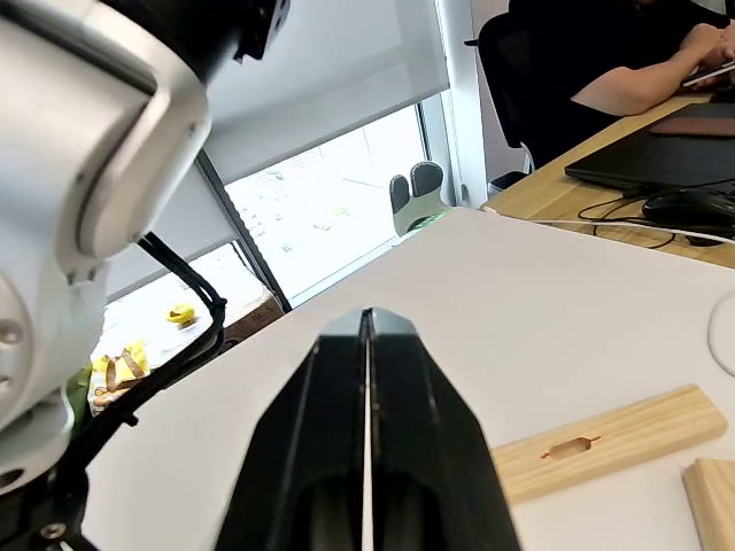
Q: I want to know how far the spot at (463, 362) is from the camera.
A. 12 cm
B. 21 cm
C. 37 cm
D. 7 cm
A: C. 37 cm
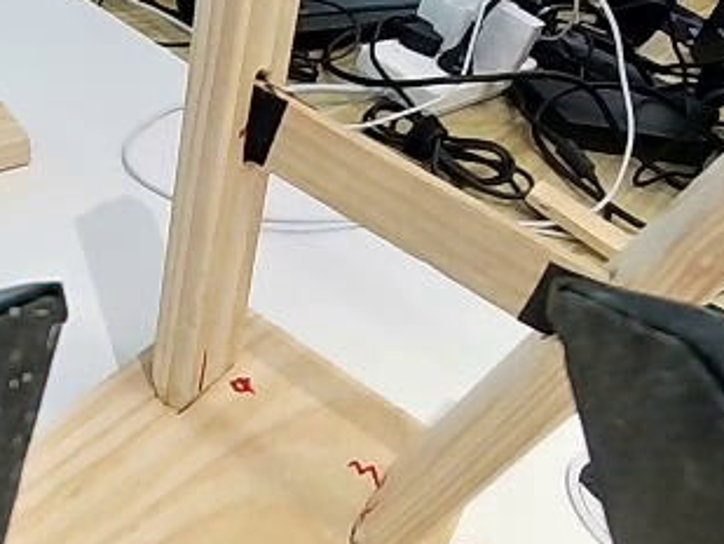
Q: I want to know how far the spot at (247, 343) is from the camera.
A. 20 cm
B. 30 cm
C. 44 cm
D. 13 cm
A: B. 30 cm
